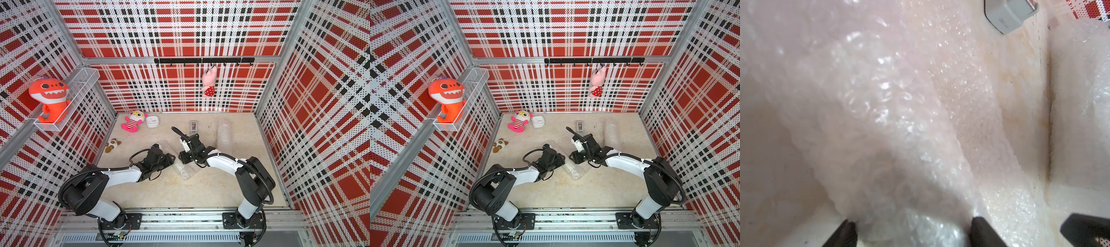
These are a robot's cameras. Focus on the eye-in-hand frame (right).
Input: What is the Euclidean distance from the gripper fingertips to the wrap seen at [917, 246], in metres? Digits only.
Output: 0.013
